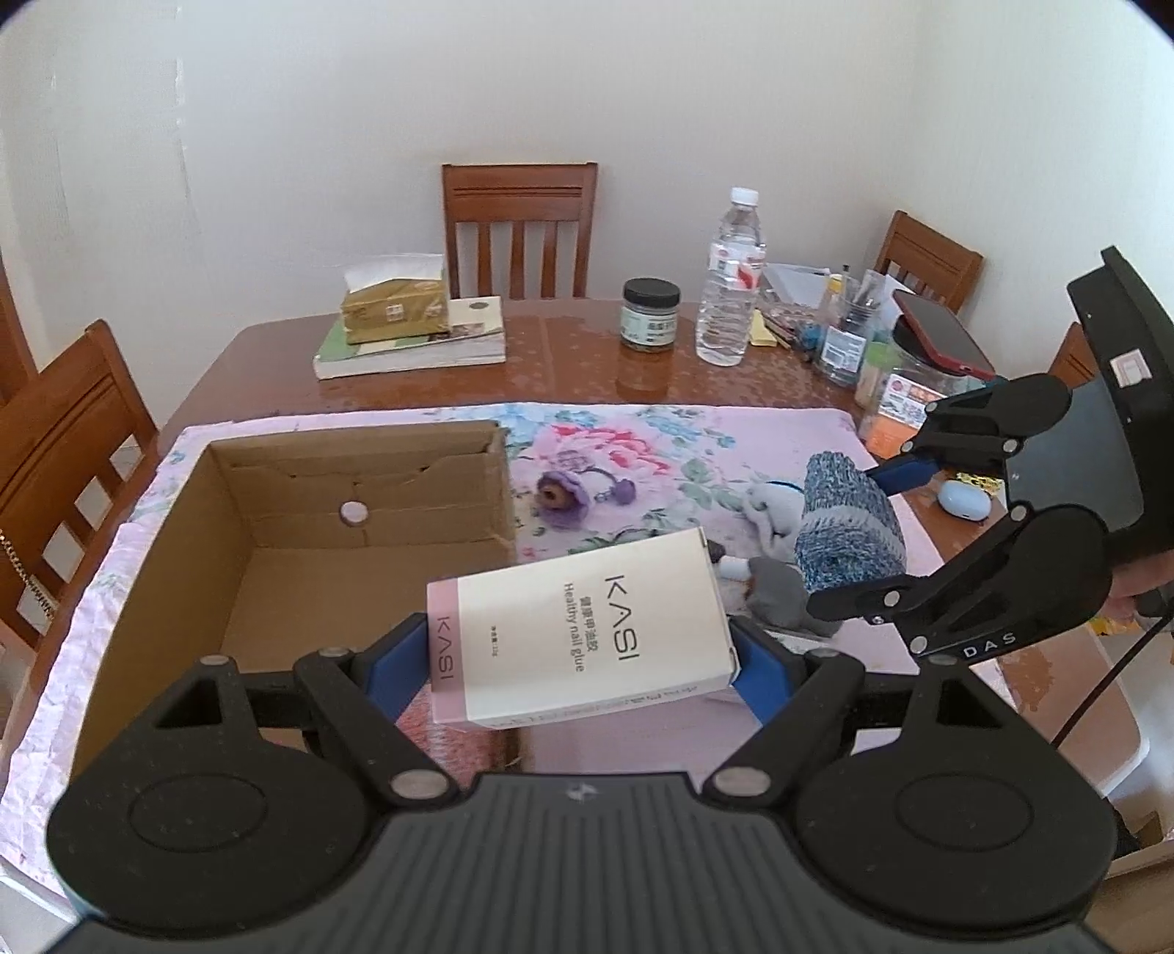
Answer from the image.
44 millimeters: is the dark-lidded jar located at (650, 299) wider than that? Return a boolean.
true
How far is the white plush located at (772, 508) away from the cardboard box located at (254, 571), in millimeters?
401 millimeters
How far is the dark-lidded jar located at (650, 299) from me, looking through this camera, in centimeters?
62.0 centimeters
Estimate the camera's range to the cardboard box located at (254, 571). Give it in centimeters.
36.8 centimeters
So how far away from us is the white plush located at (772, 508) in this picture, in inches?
15.6 inches
